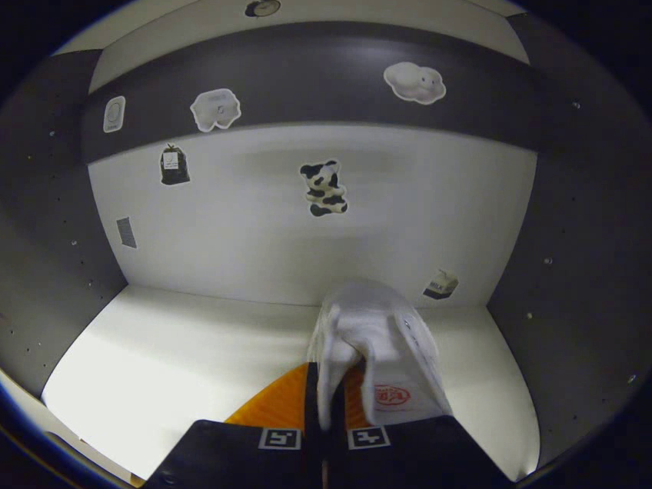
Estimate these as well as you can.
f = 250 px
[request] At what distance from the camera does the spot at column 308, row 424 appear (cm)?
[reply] 7.0 cm
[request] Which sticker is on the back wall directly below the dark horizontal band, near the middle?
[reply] A panda sticker is on the back wall below the dark band.
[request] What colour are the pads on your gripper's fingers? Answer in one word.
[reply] Orange
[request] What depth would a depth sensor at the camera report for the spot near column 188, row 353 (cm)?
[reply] 18.6 cm
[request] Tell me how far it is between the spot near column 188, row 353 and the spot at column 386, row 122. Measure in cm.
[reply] 28.5 cm
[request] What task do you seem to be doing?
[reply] I seem to be picking up or moving a white cloth-like item with my gripper.
